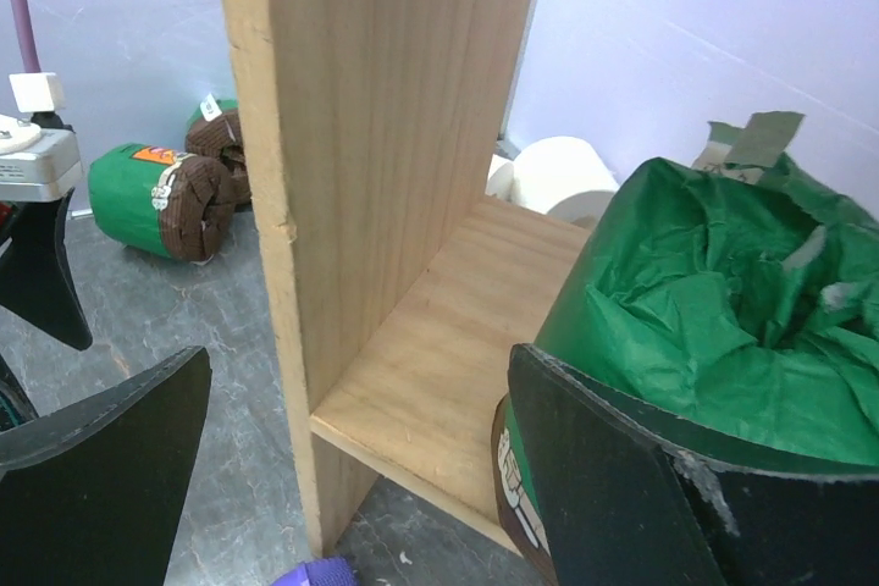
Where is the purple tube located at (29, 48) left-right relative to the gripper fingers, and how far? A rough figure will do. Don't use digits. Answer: seventeen centimetres left
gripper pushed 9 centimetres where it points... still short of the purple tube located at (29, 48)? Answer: yes
